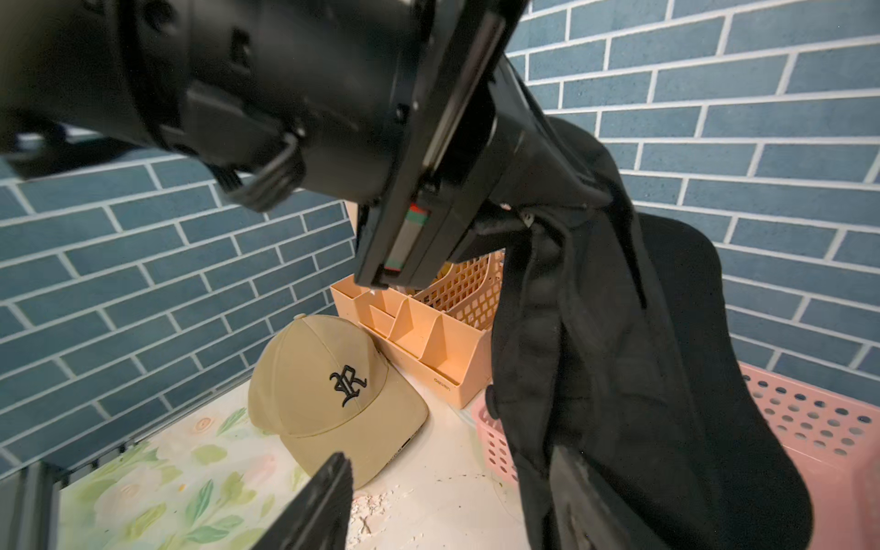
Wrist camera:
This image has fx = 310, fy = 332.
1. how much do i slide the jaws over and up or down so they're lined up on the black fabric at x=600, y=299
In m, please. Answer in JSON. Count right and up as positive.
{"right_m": 0.055, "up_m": 0.034}
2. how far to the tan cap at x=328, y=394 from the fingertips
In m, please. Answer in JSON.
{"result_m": 0.352}
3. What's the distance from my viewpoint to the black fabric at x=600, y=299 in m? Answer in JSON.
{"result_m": 0.111}
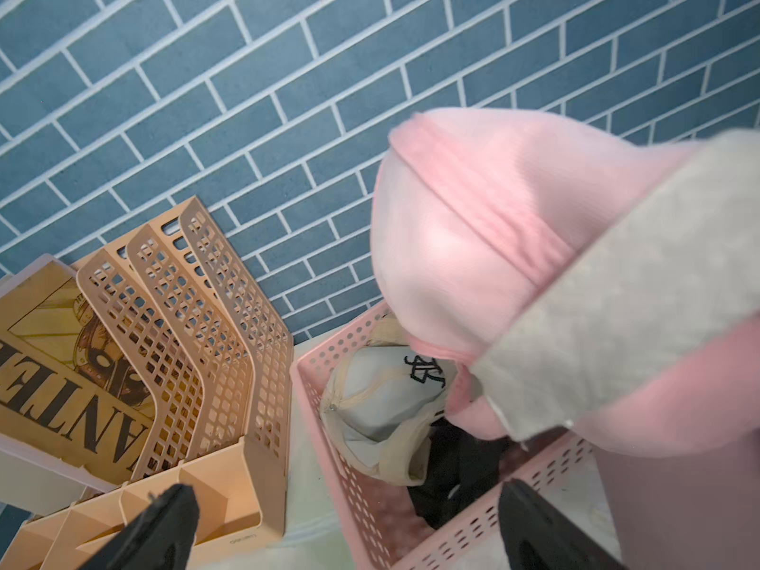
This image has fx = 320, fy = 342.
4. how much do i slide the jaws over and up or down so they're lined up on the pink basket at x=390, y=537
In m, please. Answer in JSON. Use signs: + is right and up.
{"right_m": 0.042, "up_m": -0.234}
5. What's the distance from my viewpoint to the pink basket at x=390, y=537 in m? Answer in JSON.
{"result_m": 0.305}
